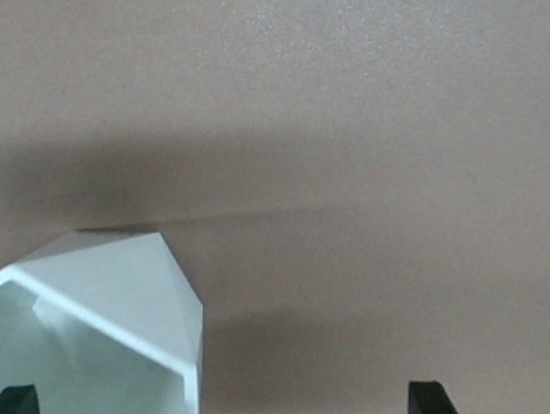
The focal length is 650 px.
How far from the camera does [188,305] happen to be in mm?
212

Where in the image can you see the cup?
(88,336)

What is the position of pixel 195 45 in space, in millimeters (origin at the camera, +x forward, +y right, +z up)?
(223, -28, 57)

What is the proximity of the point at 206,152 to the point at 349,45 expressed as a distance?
0.063 metres

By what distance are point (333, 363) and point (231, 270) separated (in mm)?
52

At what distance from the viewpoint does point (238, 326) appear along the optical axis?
243 mm

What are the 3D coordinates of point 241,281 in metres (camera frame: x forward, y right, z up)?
(0.240, -0.012, -0.027)

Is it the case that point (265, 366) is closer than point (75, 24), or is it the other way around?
point (75, 24)

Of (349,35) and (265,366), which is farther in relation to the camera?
(265,366)

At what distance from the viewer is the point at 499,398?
0.251 metres

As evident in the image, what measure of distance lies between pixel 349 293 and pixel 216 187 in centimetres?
6.3

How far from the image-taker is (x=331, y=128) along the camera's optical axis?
0.230m

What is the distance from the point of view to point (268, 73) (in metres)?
0.226

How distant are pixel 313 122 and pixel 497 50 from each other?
0.231ft

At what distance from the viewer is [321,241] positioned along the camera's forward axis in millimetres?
238

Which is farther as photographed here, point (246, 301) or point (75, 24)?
point (246, 301)

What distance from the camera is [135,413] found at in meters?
0.226

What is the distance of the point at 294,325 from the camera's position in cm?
24.3
